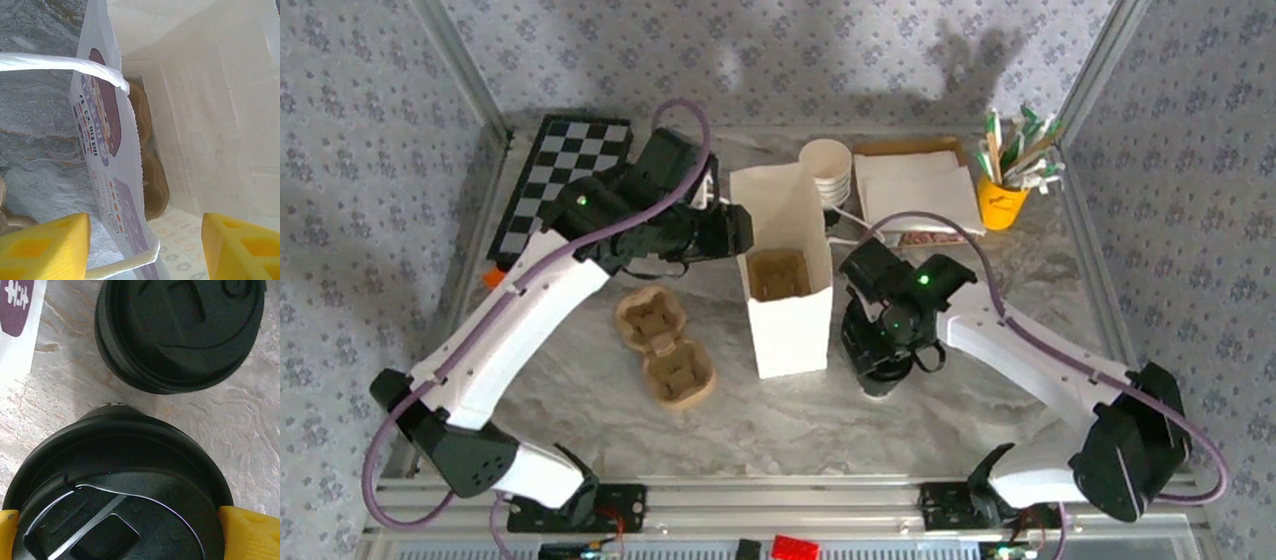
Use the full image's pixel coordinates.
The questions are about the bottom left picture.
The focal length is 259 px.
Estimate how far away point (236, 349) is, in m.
0.129
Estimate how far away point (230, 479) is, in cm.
21.6
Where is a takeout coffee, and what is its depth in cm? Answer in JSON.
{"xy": [119, 529], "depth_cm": 8.6}
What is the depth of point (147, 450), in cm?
9.2
